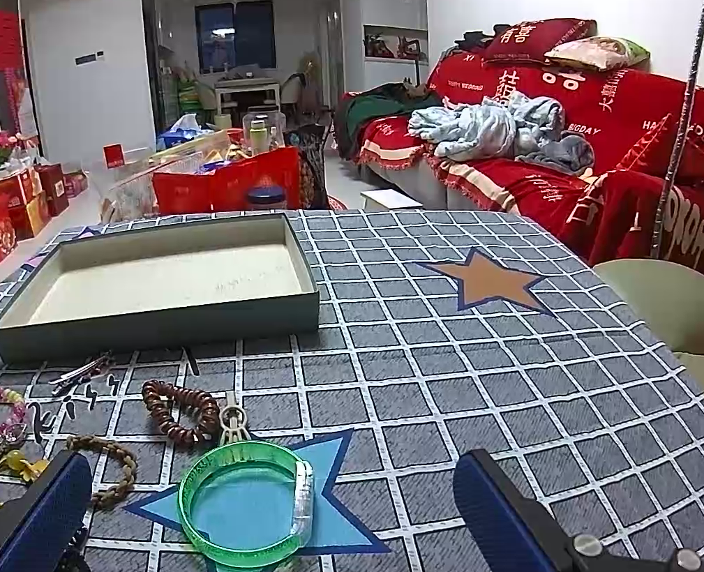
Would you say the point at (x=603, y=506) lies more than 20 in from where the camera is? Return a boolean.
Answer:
False
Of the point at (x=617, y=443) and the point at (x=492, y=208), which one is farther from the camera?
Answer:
point at (x=492, y=208)
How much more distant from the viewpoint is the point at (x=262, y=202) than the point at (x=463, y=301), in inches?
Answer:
19.4
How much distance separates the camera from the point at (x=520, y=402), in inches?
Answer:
11.3
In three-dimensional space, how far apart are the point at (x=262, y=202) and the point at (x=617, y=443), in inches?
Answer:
31.9
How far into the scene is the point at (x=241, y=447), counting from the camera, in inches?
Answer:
8.8
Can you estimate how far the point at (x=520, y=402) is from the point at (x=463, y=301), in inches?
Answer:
5.6
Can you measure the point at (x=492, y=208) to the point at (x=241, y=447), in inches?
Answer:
51.1
